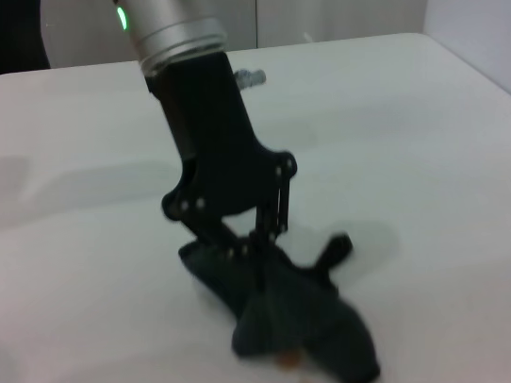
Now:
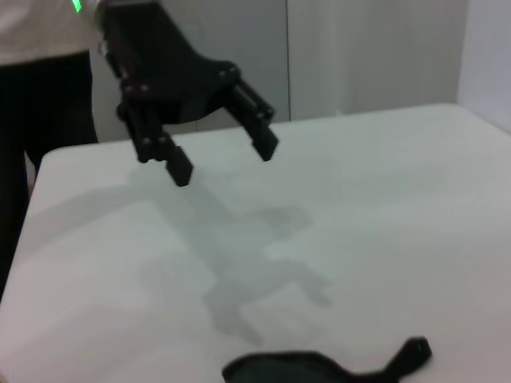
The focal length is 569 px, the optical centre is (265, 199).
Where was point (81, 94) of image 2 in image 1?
[30, 13]
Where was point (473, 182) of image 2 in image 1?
[433, 119]
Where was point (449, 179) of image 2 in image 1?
[408, 116]
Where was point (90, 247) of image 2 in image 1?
[32, 186]
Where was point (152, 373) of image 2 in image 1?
[94, 319]
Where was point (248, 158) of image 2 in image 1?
hidden
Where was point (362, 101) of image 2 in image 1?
[331, 26]
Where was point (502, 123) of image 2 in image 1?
[466, 56]
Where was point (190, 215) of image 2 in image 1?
[140, 152]
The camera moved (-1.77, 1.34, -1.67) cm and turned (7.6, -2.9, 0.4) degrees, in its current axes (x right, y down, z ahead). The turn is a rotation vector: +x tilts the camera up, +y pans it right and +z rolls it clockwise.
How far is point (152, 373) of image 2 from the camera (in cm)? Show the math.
Same point in image 1: (94, 319)
Lens distortion: small
Corrected for the turn = (94, 319) rotated by (-7.6, 2.9, -0.4) degrees = (120, 399)
Disparity in x = 120 − 152 = -32 px
Pixels from centre = 120 − 265 = -145 px
Depth = (focal length × move right − pixels from centre × move ahead) / disparity = (569 × (-1.77) − (-145) × (-1.67)) / (-32) = (-1007.13 − 242.15) / (-32) = -1249.28 / (-32) = 39.0 cm
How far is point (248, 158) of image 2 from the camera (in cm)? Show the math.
Same point in image 1: hidden, so can't triangulate
Estimated depth ≈ 69.2 cm
